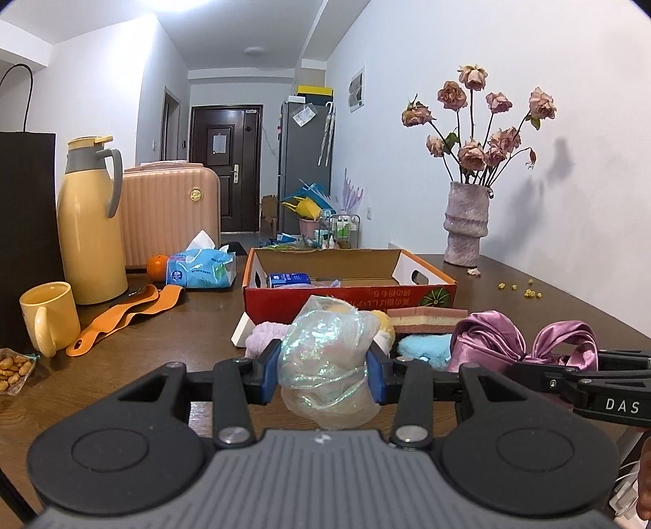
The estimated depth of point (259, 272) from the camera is 55.7 centimeters.
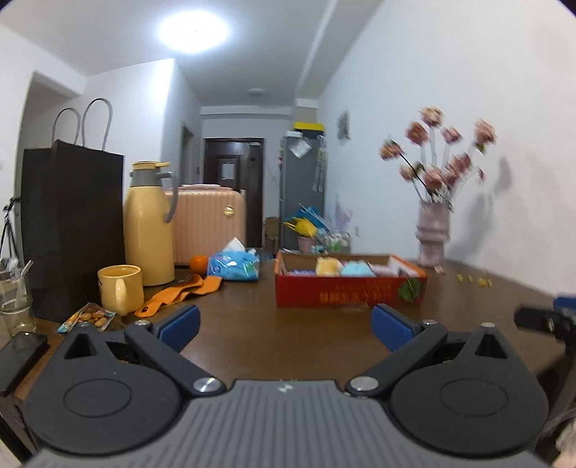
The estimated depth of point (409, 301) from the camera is 52.6 centimeters.
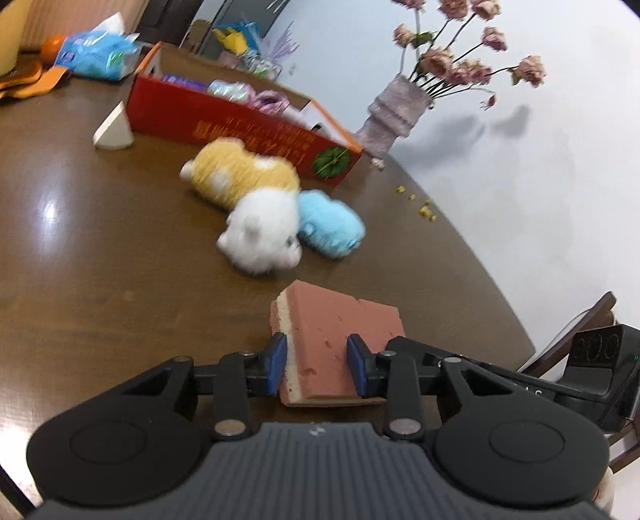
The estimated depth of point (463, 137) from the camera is 76.3 centimeters.
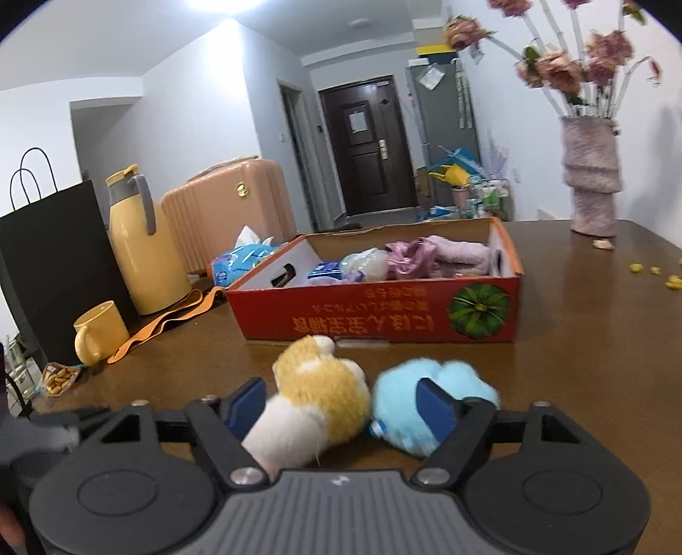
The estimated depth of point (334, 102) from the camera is 408.9 centimeters.
